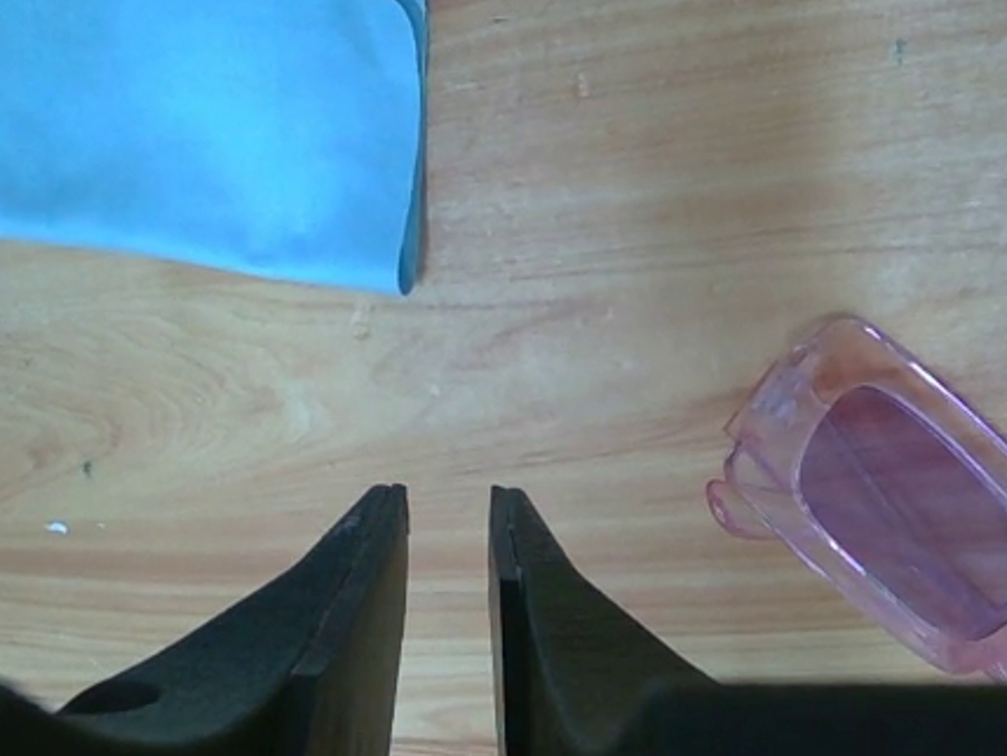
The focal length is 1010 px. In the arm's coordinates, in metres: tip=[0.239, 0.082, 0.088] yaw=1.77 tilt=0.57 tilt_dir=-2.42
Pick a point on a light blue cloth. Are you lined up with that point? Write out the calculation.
Light blue cloth: pixel (160, 88)
Where the gripper would land: (563, 344)
Offset right in the picture ~ -0.089 m
Offset up in the picture ~ 0.050 m
Picture right, in the arm's axes = (cos(yaw), sin(yaw)) = (cos(1.77), sin(1.77)) = (-0.198, 0.980)
Picture up, in the arm's axes = (-sin(yaw), cos(yaw)) = (-0.980, -0.198)
Move = offset right * picture right + offset up * picture up = -0.089 * (-0.198, 0.980) + 0.050 * (-0.980, -0.198) = (-0.031, -0.097) m
New position = tip + move = (0.239, 0.082) + (-0.031, -0.097) = (0.208, -0.015) m
Distance to move = sqrt((-0.031)**2 + (-0.097)**2) = 0.102 m
Lined up (within 0.02 m)? 0.102 >= 0.02, so no
